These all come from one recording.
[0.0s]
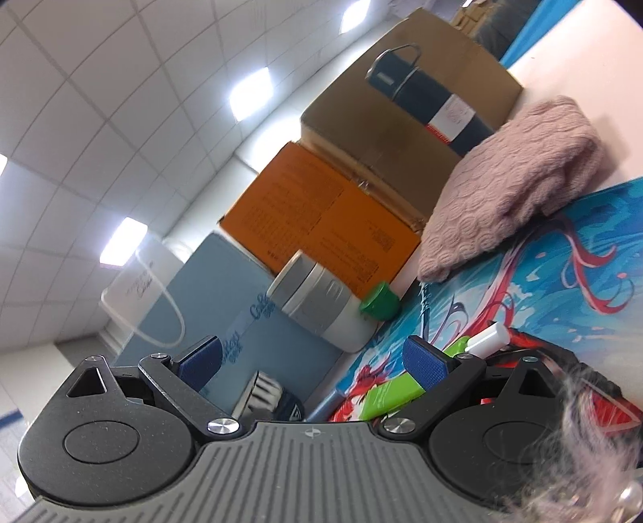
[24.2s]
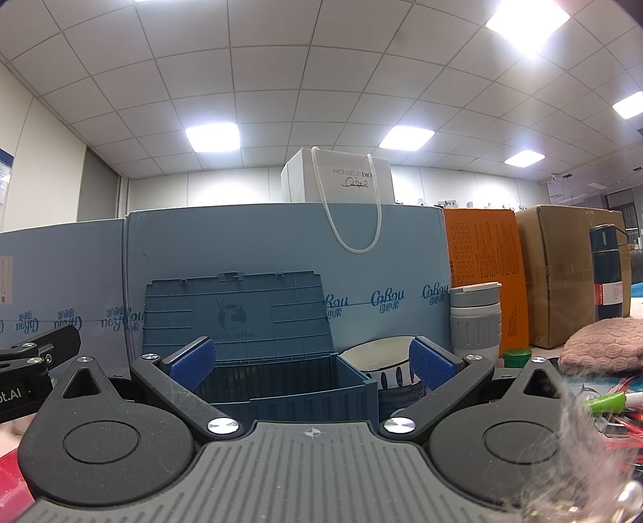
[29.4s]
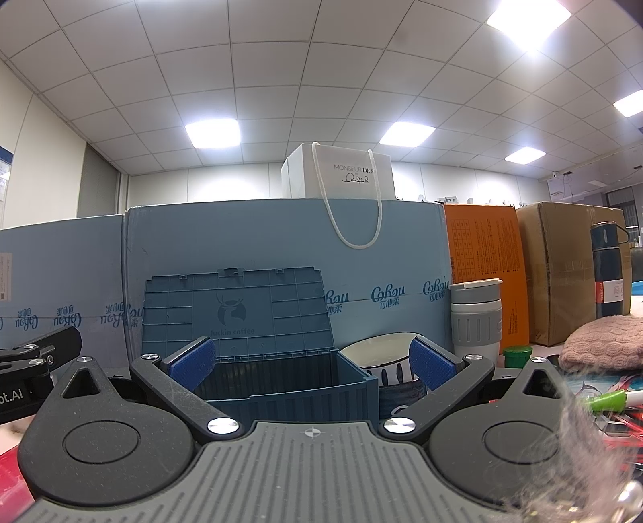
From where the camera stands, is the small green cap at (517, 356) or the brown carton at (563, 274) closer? the small green cap
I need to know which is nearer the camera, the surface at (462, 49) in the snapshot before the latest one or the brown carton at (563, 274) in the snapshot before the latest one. the brown carton at (563, 274) in the snapshot before the latest one
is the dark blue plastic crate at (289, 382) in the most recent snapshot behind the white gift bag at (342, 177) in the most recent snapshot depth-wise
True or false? false
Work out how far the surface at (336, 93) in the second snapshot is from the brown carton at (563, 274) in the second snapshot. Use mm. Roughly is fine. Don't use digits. two thousand six hundred forty-four millimetres
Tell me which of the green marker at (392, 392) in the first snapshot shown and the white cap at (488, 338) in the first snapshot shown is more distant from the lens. the green marker
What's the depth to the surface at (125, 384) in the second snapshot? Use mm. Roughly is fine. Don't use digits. seventy-seven millimetres
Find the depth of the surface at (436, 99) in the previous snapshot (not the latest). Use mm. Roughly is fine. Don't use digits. two thousand four hundred ninety-seven millimetres
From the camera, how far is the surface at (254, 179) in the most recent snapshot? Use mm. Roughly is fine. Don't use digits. four thousand one millimetres
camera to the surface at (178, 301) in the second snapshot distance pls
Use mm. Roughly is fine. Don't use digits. three hundred five millimetres
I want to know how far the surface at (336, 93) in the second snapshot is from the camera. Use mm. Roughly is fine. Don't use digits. two thousand four hundred eighty-five millimetres
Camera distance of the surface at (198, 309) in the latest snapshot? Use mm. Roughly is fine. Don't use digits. three hundred one millimetres
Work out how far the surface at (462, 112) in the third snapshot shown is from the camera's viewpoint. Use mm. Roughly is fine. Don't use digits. two thousand seven hundred thirty-six millimetres
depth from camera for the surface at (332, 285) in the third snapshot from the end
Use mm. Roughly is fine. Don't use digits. three hundred eighty-two millimetres
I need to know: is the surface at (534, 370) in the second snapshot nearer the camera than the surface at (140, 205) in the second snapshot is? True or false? true
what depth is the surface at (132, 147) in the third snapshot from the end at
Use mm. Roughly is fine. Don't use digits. two thousand one hundred thirty-one millimetres
